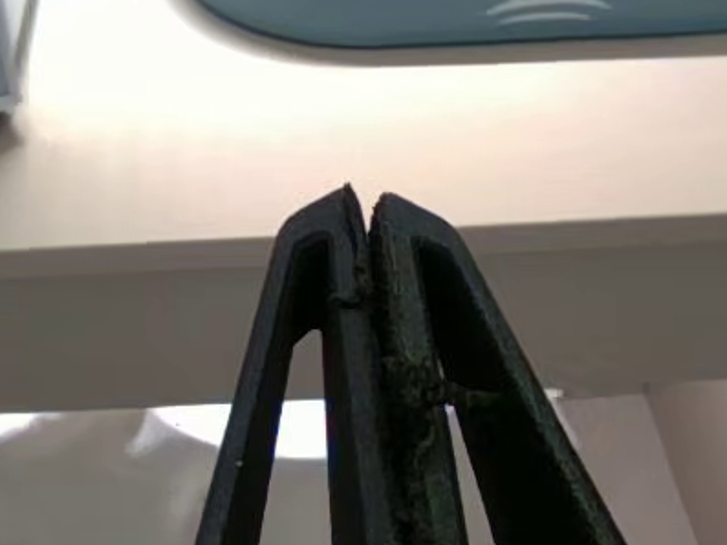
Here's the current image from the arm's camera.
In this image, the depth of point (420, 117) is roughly 51.2 cm.
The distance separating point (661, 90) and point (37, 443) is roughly 41.4 cm.
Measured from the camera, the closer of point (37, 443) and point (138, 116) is point (138, 116).
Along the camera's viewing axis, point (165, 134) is 50.0 cm out.
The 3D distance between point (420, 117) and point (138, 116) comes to 12.2 cm.
